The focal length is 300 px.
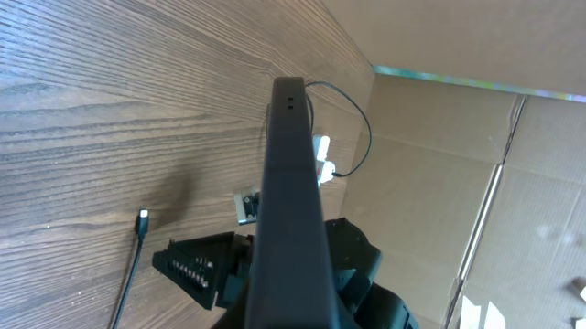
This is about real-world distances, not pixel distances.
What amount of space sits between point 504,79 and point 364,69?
38.3 cm

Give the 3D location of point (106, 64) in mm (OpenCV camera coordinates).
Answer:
(-171, -92, 269)

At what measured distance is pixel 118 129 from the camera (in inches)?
11.58

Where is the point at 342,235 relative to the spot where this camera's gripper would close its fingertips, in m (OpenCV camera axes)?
(0.050, 0.036, 0.201)

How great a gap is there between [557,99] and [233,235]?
0.976m

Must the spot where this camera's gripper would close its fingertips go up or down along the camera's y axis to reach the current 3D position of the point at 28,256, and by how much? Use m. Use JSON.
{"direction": "down", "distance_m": 0.045}

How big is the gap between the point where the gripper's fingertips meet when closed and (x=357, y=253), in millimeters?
208

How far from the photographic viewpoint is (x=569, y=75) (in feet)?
2.227

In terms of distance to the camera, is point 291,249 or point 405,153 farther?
point 405,153

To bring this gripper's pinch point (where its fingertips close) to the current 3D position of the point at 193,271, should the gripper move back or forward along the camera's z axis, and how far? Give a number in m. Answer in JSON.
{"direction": "forward", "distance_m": 0.216}

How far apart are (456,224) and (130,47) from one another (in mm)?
998

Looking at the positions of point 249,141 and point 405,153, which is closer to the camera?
point 249,141

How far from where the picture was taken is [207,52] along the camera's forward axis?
369mm

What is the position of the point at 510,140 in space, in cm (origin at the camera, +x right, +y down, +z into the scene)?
(64.6, -7.4, 88.0)

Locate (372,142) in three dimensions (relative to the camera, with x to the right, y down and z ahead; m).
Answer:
(0.280, -0.083, 1.066)

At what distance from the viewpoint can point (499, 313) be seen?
2.958ft

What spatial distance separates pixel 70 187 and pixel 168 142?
11.0 cm

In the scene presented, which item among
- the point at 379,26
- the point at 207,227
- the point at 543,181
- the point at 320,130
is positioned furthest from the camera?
the point at 543,181

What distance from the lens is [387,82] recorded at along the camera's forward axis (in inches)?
40.86

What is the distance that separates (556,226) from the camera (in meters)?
0.838

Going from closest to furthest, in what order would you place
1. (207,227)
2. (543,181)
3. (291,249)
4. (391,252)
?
(291,249)
(207,227)
(543,181)
(391,252)

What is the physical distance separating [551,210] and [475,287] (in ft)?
1.036

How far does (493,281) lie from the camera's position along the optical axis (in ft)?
2.976

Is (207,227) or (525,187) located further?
(525,187)

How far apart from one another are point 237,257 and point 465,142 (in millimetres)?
885

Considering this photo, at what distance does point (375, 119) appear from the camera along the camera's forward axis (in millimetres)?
1058

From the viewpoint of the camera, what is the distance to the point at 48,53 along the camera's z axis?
23.0cm
